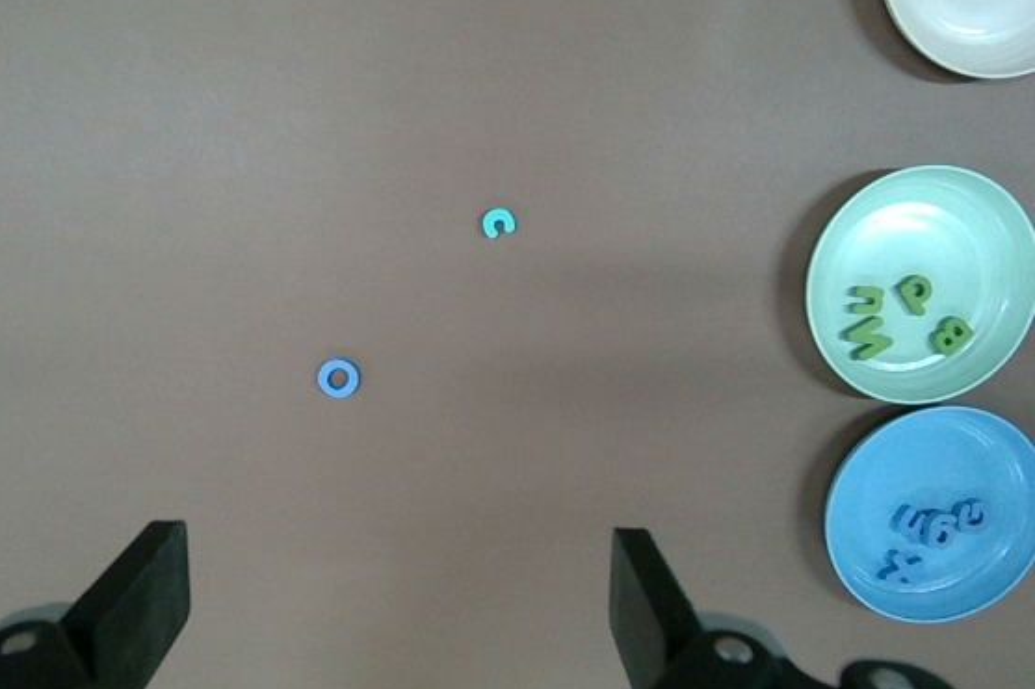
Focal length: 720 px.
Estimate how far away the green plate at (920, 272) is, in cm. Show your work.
Real size ≈ 19.7 cm
Edges: (920, 168), (920, 402)
Apparent size = 402 - 168 = 234 px
Depth = focal length × real size / apparent size = 720 × 19.7 / 234 = 60.6 cm
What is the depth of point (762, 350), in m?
0.616
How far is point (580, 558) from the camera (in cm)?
63.4
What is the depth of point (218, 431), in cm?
60.5
